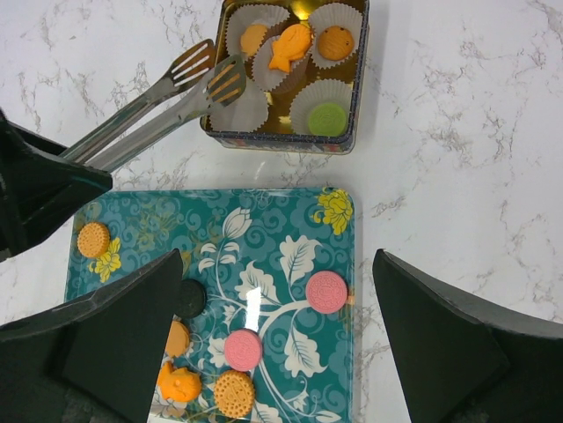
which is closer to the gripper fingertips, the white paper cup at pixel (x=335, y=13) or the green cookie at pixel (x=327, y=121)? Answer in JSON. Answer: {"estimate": "green cookie"}
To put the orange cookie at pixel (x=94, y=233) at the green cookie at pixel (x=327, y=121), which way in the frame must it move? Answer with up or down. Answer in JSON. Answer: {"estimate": "up"}
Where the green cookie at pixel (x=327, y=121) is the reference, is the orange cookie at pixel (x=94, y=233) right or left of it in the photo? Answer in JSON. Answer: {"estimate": "left"}
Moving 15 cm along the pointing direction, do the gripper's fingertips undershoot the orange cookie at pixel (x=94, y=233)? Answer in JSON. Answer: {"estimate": true}
